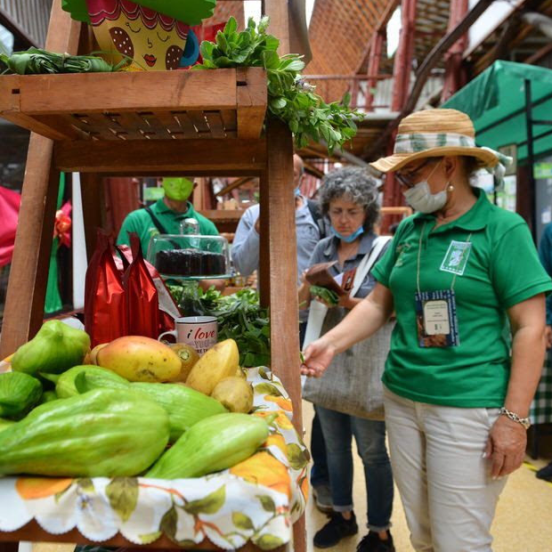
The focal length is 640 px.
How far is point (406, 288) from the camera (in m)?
1.984
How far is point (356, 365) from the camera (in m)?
2.477
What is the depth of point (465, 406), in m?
1.814
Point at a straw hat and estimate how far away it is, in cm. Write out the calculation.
Pixel: (435, 140)
Opposite edges: (370, 163), (497, 152)
Size in the image = √((497 − 370)² + (163 − 152)²) = 127 px
Real size ≈ 38.7 cm
Depth = focal length × real size ÷ size in the image = 640 × 38.7 ÷ 127 = 195.0 cm
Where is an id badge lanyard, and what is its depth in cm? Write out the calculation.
Pixel: (435, 310)
Opposite edges: (426, 223), (439, 347)
Size in the image = √((439 − 426)² + (347 − 223)²) = 125 px
Real size ≈ 36.5 cm
Depth = focal length × real size ÷ size in the image = 640 × 36.5 ÷ 125 = 186.9 cm
